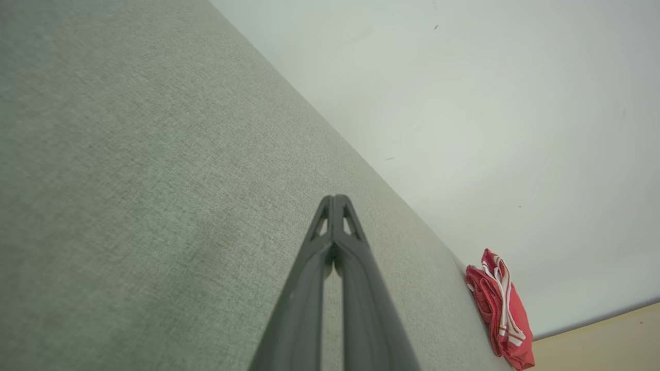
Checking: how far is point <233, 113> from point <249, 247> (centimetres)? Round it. 13 cm
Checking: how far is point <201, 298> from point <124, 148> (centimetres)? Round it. 9 cm
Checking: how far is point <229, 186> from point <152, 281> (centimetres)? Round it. 8 cm
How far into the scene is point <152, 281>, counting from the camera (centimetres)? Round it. 12 cm
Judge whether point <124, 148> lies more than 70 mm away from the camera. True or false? true
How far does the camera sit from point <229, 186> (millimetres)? 184 mm
